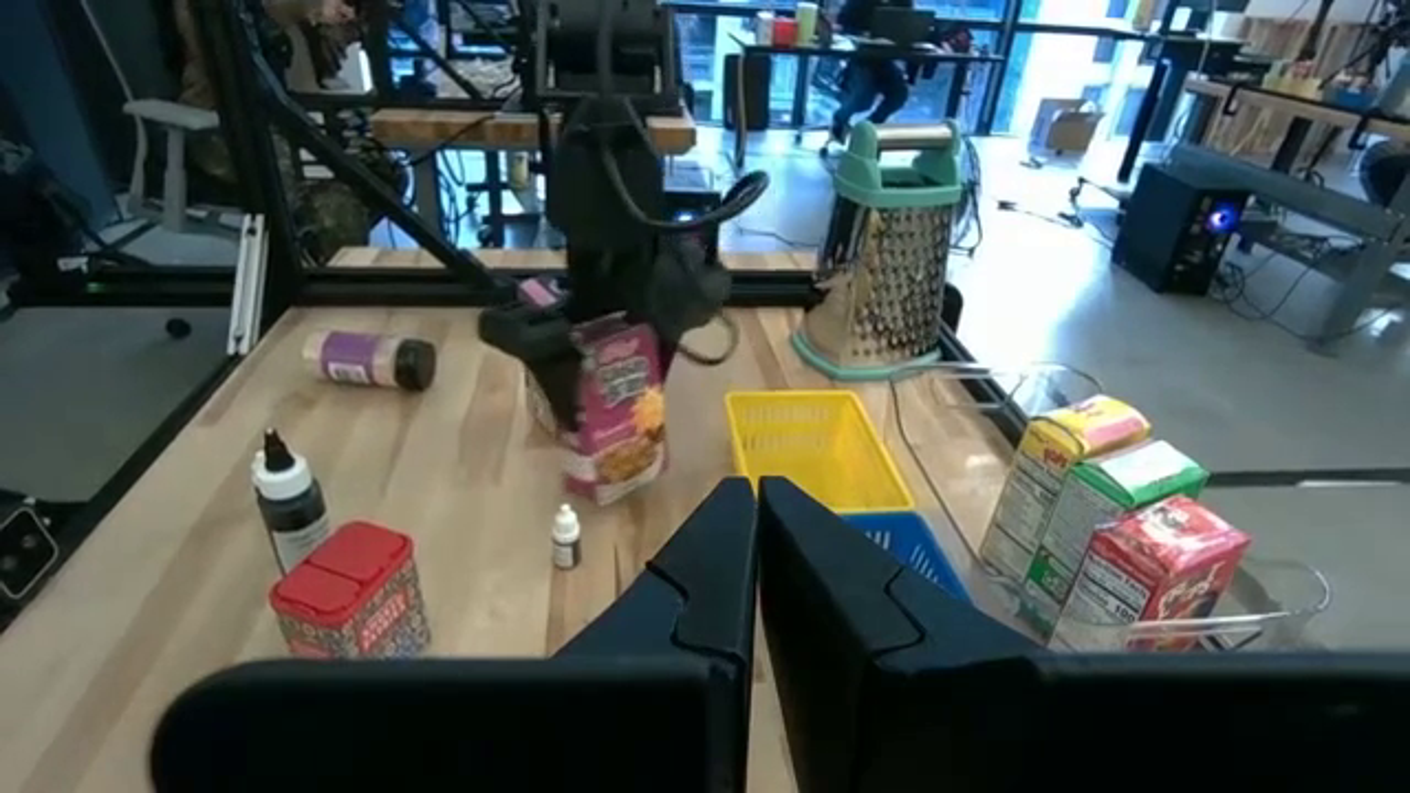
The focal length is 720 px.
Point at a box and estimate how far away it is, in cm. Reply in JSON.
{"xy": [1162, 560], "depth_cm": 34.4}
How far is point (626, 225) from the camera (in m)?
0.380
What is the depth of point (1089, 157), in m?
4.600
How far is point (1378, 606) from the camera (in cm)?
163.8
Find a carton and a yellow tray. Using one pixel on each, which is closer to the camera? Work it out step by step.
Carton: at (1124, 481), depth ≈ 36.7 cm
Yellow tray: at (805, 439), depth ≈ 60.5 cm
Depths: 36.7 < 60.5
Answer: carton
